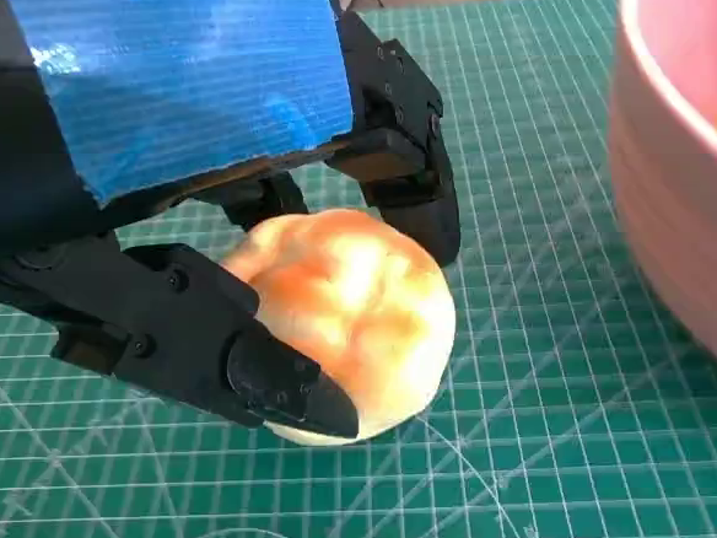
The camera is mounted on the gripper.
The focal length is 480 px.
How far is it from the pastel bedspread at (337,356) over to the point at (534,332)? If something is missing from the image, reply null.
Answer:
null
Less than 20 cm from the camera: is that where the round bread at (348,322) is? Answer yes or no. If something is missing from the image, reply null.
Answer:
yes
